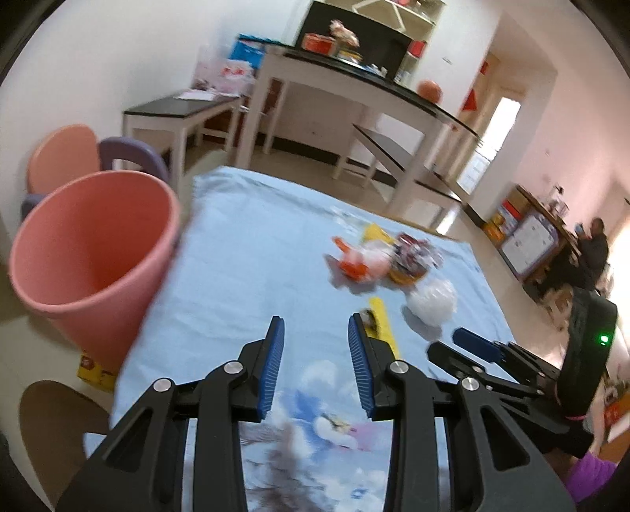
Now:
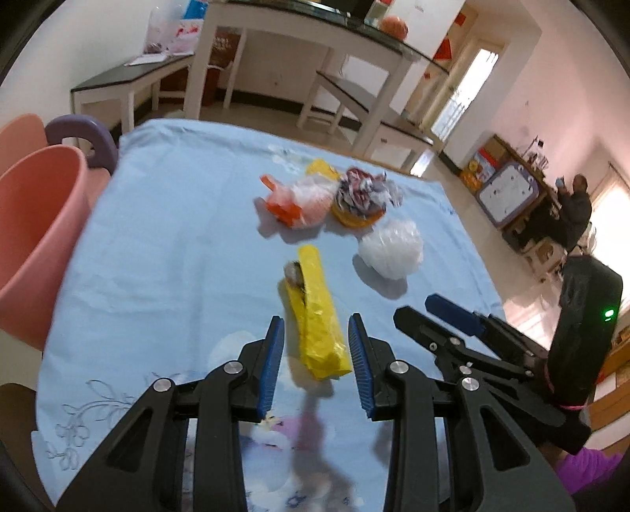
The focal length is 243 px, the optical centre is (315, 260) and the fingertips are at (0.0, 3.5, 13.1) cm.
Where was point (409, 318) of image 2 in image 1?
[440, 351]
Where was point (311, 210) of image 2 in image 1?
[375, 270]
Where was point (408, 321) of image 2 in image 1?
[439, 354]
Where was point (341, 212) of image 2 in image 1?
[394, 271]
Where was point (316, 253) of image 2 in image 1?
[382, 304]
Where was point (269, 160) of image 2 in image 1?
[332, 221]
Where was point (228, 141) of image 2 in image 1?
[298, 200]
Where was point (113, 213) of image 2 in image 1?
[205, 250]
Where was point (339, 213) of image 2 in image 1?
[392, 272]
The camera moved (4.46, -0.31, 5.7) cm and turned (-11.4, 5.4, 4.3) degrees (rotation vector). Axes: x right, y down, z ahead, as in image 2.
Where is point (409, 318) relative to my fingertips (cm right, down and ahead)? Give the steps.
In image 1: (440, 351)
Lens distortion: too large to triangulate
Depth by eye ~ 15.3 cm
Right of the camera ~ 6.3 cm
Down from the camera ~ 3.9 cm
Offset = (right, down, depth) - fingertips = (6.3, 3.9, 15.3) - (0.0, 3.5, 13.1) = (6.3, 0.4, 2.2) cm
Is that point where the fingertips would close? no
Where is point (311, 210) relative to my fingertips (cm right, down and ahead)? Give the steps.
In image 1: (375, 270)
Lens distortion: small
Corrected for the turn = (375, 270) rotated by (11.4, -5.4, -4.3) degrees = (351, 218)
Disparity in x = 351 - 311 = 40 px
Pixels from centre = 351 - 315 = 36 px
Depth = (focal length * move right - pixels from centre * move ahead) / disparity = (243 * 4.46 - 36 * 5.7) / 40 = (1083.78 - 205.2) / 40 = 878.58 / 40 = 22.0 cm
Right of the camera = (x - centre x) * depth / focal length = (311 - 315) * 22.0 / 243 = -0.4 cm
Down from the camera = (y - centre y) * depth / focal length = (210 - 260) * 22.0 / 243 = -4.5 cm
Offset = (right, down, depth) - fingertips = (-0.4, -4.5, 22.0) - (0.0, 3.5, 13.1) = (-0.4, -8.0, 8.9) cm
Is that point where the fingertips would close? no
